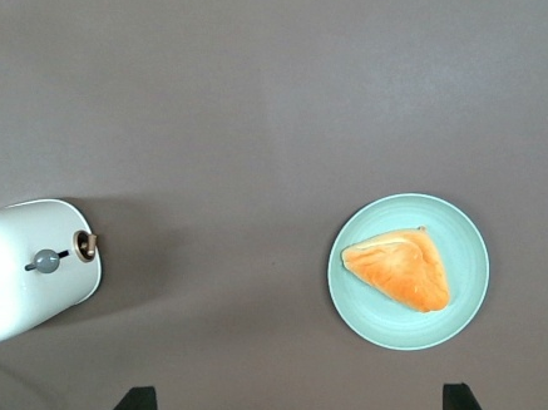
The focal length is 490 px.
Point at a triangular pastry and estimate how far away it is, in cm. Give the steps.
Position in the image: (401, 268)
Endpoints: (383, 233), (407, 305)
Span in the image = √((407 − 383)² + (305 − 233)²) = 76 px
Real span ≈ 9.2 cm
Distance = focal length × real span ÷ span in the image = 490 × 9.2 ÷ 76 = 59.3 cm
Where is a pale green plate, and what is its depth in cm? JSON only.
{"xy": [468, 242], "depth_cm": 60.4}
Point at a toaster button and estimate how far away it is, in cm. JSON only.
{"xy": [48, 263], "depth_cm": 46.9}
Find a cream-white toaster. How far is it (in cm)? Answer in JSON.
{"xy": [4, 277], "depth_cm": 45.2}
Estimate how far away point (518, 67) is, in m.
0.589
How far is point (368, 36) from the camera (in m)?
0.582
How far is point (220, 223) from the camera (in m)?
0.610
